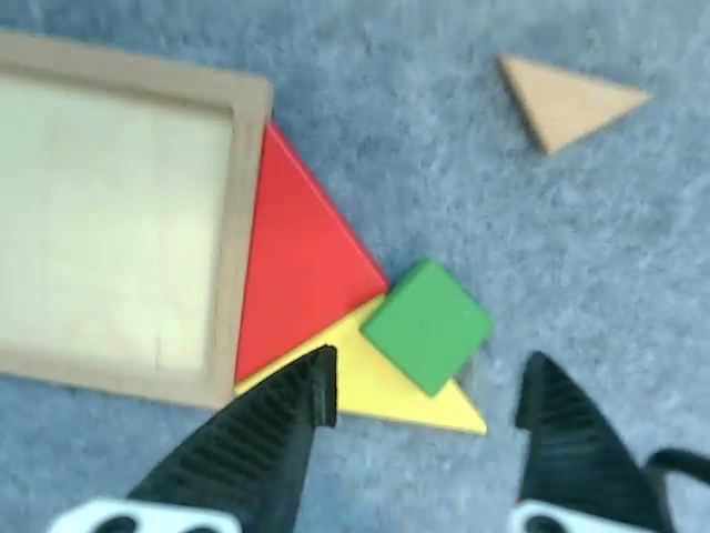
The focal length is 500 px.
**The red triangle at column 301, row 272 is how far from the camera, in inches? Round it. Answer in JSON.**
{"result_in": 7}

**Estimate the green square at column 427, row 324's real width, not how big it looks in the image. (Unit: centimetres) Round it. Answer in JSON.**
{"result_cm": 3}

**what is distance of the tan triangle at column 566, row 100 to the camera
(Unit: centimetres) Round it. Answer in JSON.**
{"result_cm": 15}

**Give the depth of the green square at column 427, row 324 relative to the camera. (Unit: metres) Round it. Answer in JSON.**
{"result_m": 0.16}

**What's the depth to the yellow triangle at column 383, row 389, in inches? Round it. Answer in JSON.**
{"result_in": 7}

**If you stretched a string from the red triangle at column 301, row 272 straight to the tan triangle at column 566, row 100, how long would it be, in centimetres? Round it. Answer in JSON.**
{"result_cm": 10}

